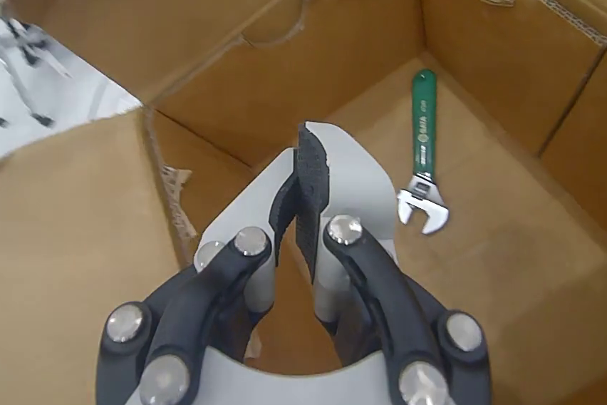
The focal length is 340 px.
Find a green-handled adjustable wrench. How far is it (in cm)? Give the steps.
Location: (420, 194)
Edge pixels: (411, 87), (425, 233)
Span in pixels = √((425 − 411)² + (233 − 87)²) = 147 px
Real span ≈ 13.7 cm
Depth = focal length × real span ÷ span in pixels = 340 × 13.7 ÷ 147 = 31.7 cm
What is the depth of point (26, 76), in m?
1.911
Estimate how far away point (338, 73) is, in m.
0.308
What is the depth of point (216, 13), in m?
0.226
